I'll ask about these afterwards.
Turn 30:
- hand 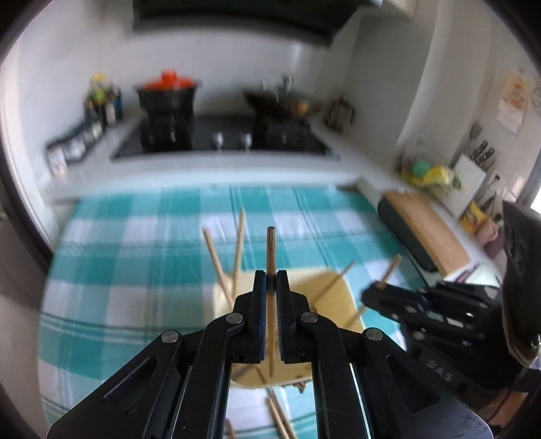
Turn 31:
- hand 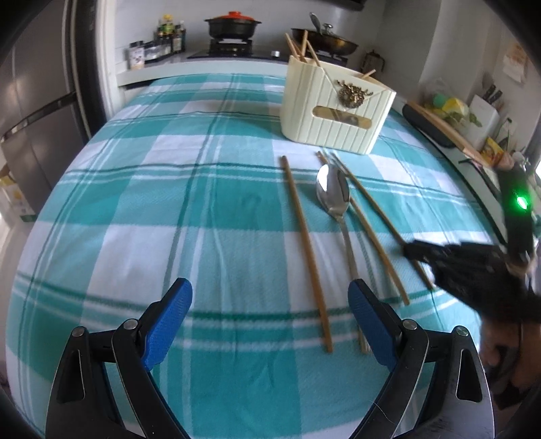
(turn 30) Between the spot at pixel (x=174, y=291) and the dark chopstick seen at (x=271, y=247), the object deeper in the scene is the spot at pixel (x=174, y=291).
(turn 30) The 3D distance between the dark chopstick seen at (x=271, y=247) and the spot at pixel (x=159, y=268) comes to 295 millimeters.
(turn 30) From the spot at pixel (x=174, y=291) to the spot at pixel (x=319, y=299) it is 236 millimeters.
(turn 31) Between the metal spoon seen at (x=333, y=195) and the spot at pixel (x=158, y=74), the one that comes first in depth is the metal spoon seen at (x=333, y=195).
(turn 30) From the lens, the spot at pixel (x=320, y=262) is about 424 millimeters away.
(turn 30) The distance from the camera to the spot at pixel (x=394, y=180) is 685 millimeters.
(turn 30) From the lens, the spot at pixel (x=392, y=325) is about 332 millimeters away.
